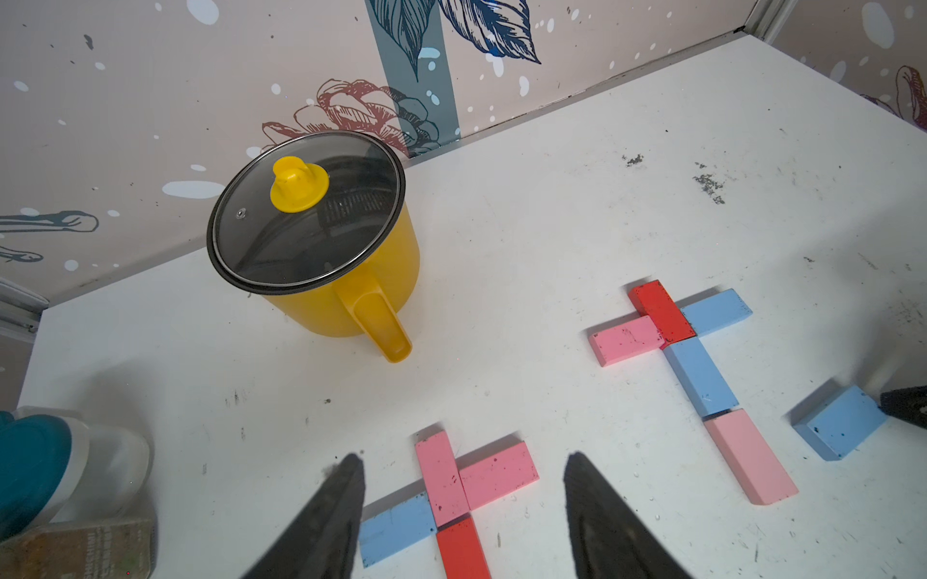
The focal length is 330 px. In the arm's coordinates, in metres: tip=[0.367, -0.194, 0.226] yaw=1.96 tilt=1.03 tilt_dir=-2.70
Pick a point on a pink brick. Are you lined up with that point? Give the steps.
Pink brick: at (632, 338)
Where the gripper would land if lowered straight down: (483, 488)
Gap right in the picture ≈ 0.146 m
Gap up in the picture ≈ 0.113 m
Picture right, in the arm's axes = (cos(yaw), sin(yaw)) = (cos(1.96), sin(1.96)) = (-0.379, 0.925)
Picture up, in the arm's axes = (-sin(yaw), cos(yaw)) = (-0.925, -0.379)
Move = gap right × picture right + gap up × picture up = 0.146 × (-0.379, 0.925) + 0.113 × (-0.925, -0.379) = (-0.160, 0.092) m
Target = tip + move = (0.367, -0.194) + (-0.160, 0.092) = (0.207, -0.102) m
Distance to move = √((-0.160)² + 0.092²) = 0.185 m
Lined up (within 0.02 m)? 0.185 ≥ 0.02, so no
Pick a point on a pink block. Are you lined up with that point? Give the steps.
Pink block: at (764, 479)
Where the gripper would land if lowered straight down: (483, 488)
Gap right in the picture ≈ 0.215 m
Gap up in the picture ≈ 0.004 m
Picture right, in the arm's axes = (cos(yaw), sin(yaw)) = (cos(1.96), sin(1.96)) = (-0.379, 0.925)
Picture up, in the arm's axes = (-sin(yaw), cos(yaw)) = (-0.925, -0.379)
Move = gap right × picture right + gap up × picture up = 0.215 × (-0.379, 0.925) + 0.004 × (-0.925, -0.379) = (-0.085, 0.197) m
Target = tip + move = (0.367, -0.194) + (-0.085, 0.197) = (0.282, 0.003) m
Distance to move = √((-0.085)² + 0.197²) = 0.215 m
Lined up (within 0.02 m)? 0.215 ≥ 0.02, so no
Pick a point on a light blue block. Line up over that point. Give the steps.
Light blue block: at (719, 310)
Where the gripper would land if lowered straight down: (483, 488)
Gap right in the picture ≈ 0.232 m
Gap up in the picture ≈ 0.137 m
Picture right, in the arm's axes = (cos(yaw), sin(yaw)) = (cos(1.96), sin(1.96)) = (-0.379, 0.925)
Picture up, in the arm's axes = (-sin(yaw), cos(yaw)) = (-0.925, -0.379)
Move = gap right × picture right + gap up × picture up = 0.232 × (-0.379, 0.925) + 0.137 × (-0.925, -0.379) = (-0.215, 0.163) m
Target = tip + move = (0.367, -0.194) + (-0.215, 0.163) = (0.152, -0.031) m
Distance to move = √((-0.215)² + 0.163²) = 0.270 m
Lined up before moving (within 0.02 m)? 0.270 ≥ 0.02, so no
